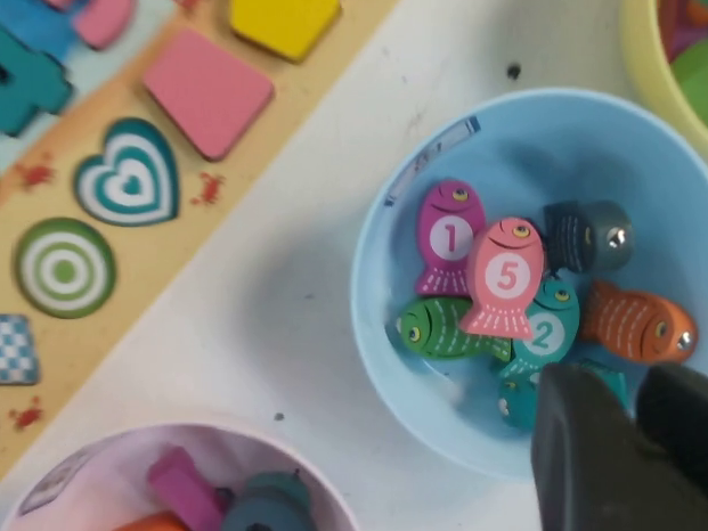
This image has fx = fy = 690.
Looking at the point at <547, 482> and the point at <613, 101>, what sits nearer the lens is the point at <547, 482>.
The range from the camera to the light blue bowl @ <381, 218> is eight inches.
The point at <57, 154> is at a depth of nine inches.
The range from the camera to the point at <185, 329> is ten inches.
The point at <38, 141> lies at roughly nine inches from the camera.
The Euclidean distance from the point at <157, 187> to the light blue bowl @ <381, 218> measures three inches.
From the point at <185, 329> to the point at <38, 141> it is three inches.
